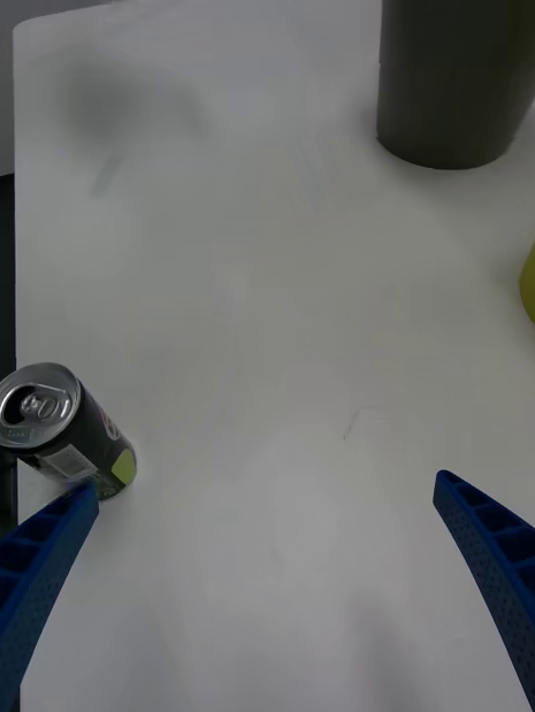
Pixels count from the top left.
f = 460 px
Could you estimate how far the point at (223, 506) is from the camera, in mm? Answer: The camera is 304 millimetres from the point at (223, 506).
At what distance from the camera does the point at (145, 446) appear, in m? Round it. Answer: Somewhere near 0.33 metres.
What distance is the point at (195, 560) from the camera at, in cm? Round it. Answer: The depth is 29 centimetres.
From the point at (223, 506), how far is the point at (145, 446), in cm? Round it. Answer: Looks like 7 centimetres.
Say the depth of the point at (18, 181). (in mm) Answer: Approximately 524 millimetres.
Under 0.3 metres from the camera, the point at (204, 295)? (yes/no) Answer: no
